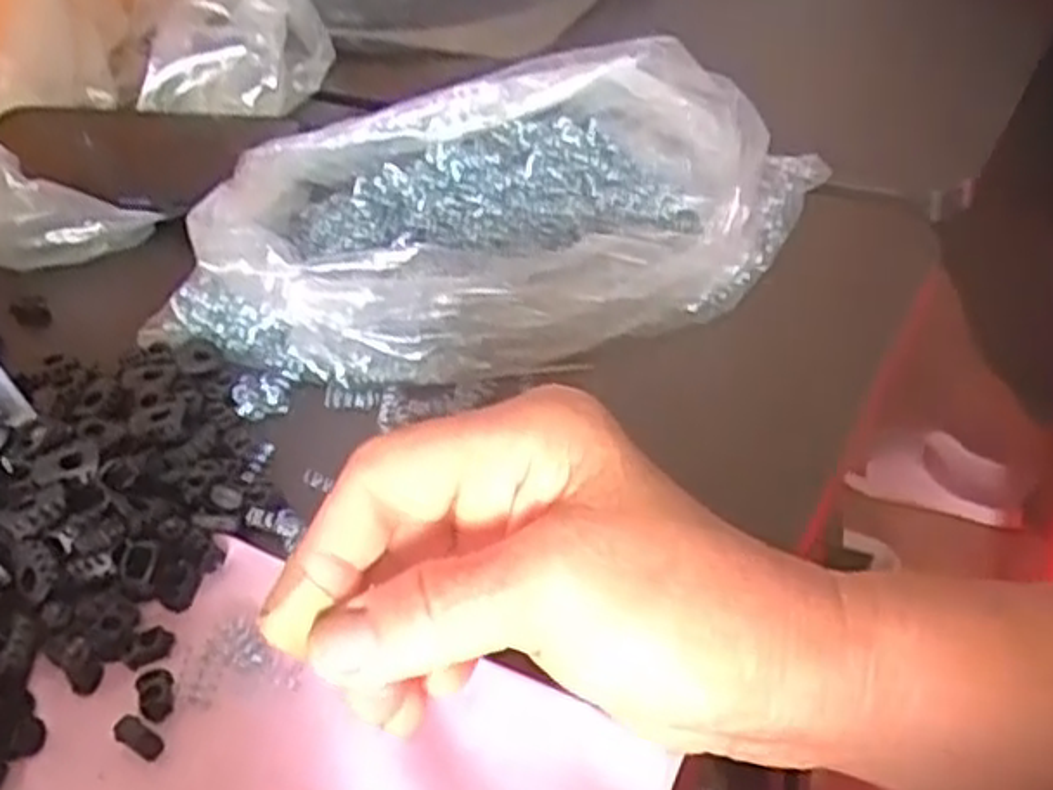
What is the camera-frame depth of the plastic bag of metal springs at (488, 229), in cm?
42.8
